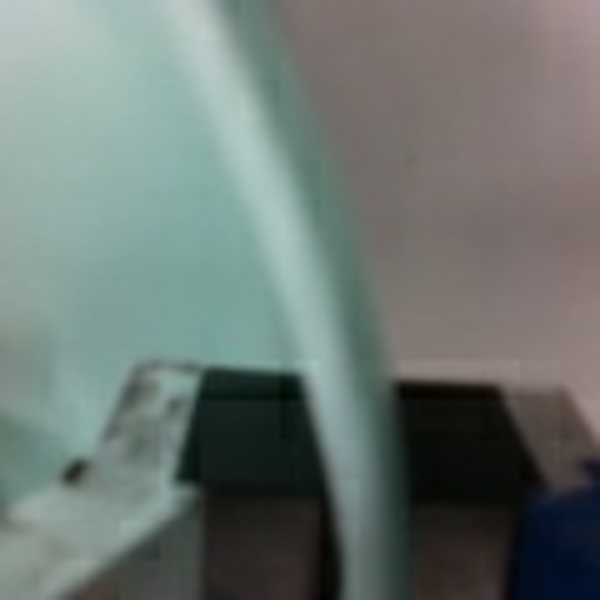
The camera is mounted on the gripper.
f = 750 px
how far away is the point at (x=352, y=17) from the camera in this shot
0.16 m

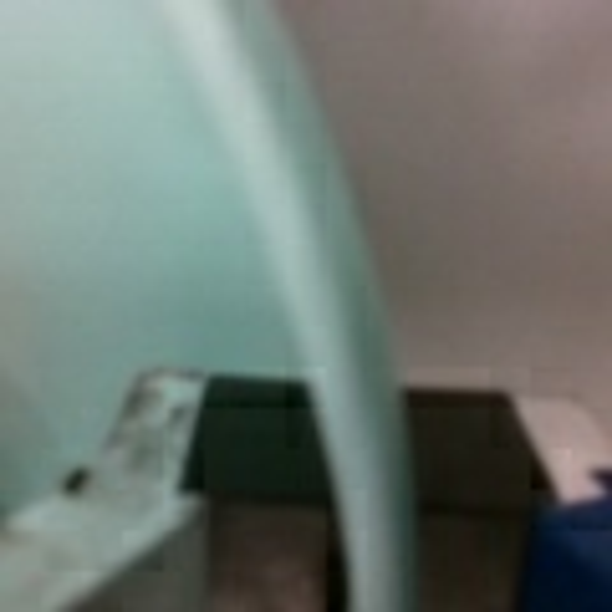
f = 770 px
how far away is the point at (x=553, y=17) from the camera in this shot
0.11 m

